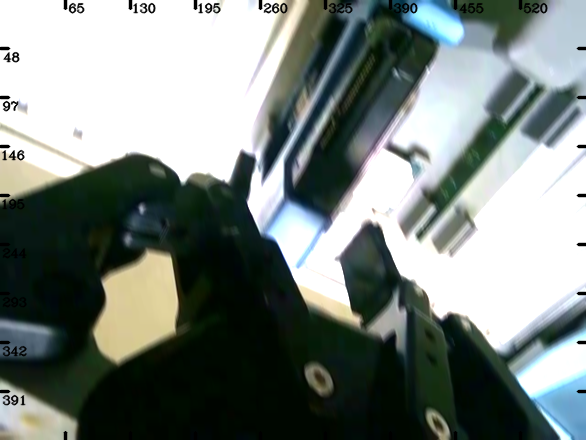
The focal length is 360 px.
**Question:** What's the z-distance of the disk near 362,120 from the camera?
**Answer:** 12.0 cm

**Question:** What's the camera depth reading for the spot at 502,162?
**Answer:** 28.5 cm

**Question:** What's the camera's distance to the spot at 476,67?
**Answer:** 24.8 cm

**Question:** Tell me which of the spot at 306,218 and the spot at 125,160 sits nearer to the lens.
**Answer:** The spot at 125,160

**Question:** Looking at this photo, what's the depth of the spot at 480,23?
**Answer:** 14.5 cm

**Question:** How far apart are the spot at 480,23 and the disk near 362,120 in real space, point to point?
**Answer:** 7.5 cm

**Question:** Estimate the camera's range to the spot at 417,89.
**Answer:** 11.7 cm

